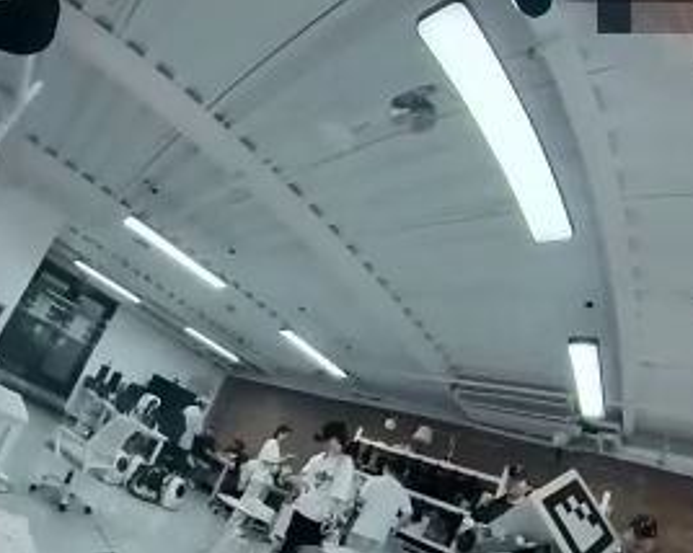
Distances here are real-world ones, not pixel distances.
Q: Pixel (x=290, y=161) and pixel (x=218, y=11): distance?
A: ~3.5 feet.
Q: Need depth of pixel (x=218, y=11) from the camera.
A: ~5.9 feet.
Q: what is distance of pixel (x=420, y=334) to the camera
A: ~13.0 feet.
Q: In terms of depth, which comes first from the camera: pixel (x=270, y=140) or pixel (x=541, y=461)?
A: Pixel (x=270, y=140).
